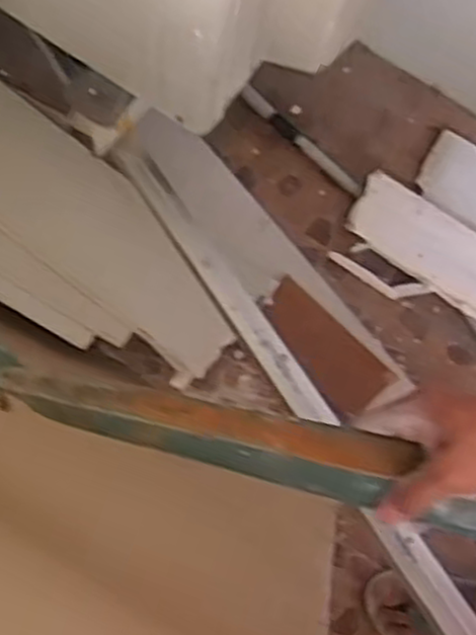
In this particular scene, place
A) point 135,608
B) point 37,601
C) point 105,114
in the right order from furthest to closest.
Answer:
point 105,114, point 135,608, point 37,601

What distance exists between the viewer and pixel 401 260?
112.5 centimetres

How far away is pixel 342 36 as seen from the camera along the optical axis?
0.790 metres

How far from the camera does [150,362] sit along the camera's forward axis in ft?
3.474

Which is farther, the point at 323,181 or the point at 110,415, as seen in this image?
the point at 323,181

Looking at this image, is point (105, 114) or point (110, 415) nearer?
point (110, 415)

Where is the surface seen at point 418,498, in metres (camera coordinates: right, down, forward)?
(0.117, 0.120, 0.506)

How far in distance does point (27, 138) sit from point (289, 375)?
564 millimetres

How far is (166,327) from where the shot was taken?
1.008 m

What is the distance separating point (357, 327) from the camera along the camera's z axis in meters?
1.114

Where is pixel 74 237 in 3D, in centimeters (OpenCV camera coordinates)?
(-21.9, -10.5, 101.4)

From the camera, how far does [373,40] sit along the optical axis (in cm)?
119.8

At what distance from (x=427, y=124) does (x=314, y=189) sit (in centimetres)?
21.1

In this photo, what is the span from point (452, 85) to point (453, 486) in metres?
0.861

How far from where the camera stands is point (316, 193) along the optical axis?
1.163 meters

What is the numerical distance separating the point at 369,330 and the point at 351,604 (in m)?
0.380

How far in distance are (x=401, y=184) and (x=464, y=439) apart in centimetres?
71.7

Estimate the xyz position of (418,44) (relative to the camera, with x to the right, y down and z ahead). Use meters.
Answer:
(0.252, -0.384, 1.160)

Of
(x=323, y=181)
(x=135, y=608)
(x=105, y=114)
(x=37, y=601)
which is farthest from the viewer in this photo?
(x=323, y=181)

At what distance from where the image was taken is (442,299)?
1124mm

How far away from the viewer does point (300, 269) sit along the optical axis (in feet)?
3.649

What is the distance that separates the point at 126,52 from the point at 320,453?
466 millimetres
